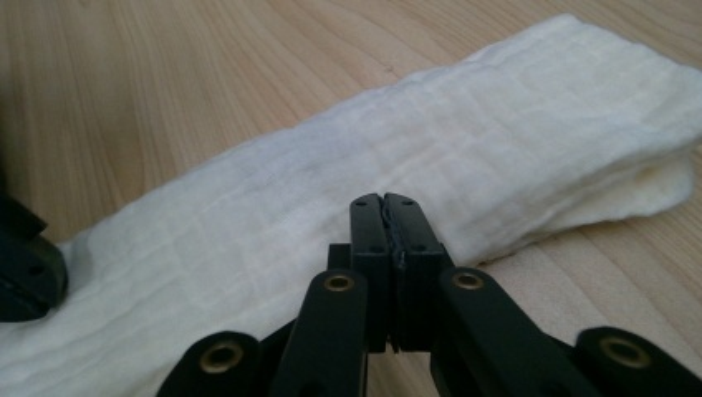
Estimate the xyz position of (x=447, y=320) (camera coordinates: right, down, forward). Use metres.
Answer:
(0.018, 0.022, 0.066)

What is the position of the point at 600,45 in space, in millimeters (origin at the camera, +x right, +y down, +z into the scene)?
(86, -53, 123)

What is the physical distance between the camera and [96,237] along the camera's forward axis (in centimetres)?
11.5

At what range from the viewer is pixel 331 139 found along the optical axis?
10.6cm

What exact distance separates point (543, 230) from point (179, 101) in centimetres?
14.9

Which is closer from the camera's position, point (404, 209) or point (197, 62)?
point (404, 209)

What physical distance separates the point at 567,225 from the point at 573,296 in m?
0.022

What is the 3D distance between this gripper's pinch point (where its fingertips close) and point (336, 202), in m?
0.022

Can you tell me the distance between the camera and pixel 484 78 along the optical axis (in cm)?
11.9

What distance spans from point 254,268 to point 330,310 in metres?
0.035

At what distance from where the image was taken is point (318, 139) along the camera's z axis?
0.108 meters

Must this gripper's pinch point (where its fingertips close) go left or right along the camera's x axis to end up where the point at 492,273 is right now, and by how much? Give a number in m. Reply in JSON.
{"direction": "right", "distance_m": 0.031}

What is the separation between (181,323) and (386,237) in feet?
0.173

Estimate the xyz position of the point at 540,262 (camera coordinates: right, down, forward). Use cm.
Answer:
(5.8, 2.0, 10.9)

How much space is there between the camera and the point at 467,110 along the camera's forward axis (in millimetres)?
109

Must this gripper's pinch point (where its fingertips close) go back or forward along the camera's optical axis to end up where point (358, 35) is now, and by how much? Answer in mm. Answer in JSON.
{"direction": "forward", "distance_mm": 50}

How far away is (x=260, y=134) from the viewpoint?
0.464 feet

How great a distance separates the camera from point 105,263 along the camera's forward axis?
0.096 metres

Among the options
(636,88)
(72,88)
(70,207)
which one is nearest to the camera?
(636,88)

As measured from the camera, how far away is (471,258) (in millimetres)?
90

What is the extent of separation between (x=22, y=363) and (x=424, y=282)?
0.093m

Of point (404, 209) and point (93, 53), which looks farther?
point (93, 53)

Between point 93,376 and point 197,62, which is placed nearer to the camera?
point 93,376

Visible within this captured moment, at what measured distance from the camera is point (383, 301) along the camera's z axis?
0.247ft

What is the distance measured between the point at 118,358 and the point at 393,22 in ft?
0.529

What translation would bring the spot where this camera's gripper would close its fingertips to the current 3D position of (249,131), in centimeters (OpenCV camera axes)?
(-4.9, -3.3, 3.1)

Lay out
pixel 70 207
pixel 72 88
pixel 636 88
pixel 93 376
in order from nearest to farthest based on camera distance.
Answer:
1. pixel 93 376
2. pixel 636 88
3. pixel 70 207
4. pixel 72 88
